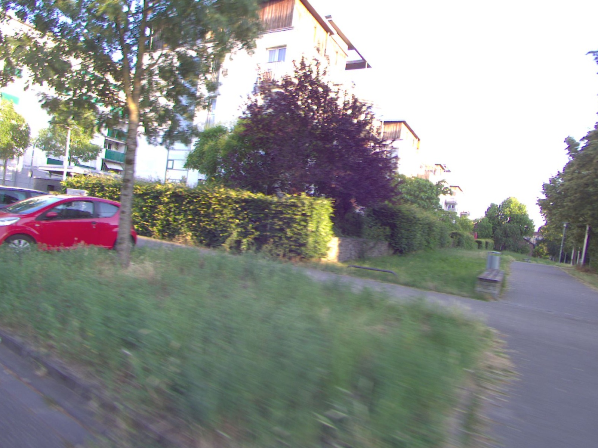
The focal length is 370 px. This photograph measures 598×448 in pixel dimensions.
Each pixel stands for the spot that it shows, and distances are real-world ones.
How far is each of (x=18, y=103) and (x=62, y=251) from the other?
1744 inches

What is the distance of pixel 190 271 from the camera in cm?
765

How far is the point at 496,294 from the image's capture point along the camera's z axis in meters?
8.56

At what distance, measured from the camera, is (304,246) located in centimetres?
1140

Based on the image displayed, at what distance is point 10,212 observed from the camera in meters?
8.38

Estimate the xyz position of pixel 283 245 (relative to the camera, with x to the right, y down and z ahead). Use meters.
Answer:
(-0.44, 0.63, 11.39)

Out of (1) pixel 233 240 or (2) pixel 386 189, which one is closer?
(1) pixel 233 240

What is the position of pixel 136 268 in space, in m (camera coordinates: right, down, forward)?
(-2.89, 0.76, 6.75)

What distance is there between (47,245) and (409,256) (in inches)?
613

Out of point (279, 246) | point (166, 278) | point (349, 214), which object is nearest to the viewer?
point (166, 278)

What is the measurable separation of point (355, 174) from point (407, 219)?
6.56 meters

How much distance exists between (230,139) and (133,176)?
10.5 m

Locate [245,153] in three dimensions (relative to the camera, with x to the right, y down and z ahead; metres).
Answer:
(-2.44, -3.14, 17.31)

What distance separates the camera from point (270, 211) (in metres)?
12.1

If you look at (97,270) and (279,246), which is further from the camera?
(279,246)

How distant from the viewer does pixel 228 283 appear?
19.8ft

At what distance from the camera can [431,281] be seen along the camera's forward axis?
10859 millimetres

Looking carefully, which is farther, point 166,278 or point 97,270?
point 97,270

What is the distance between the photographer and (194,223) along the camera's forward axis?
13738 mm

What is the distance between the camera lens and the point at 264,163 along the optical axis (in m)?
14.7

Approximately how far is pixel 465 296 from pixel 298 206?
17.4ft

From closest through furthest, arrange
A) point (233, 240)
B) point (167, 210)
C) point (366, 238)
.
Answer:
point (233, 240) < point (167, 210) < point (366, 238)

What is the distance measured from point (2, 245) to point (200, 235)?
6.59m
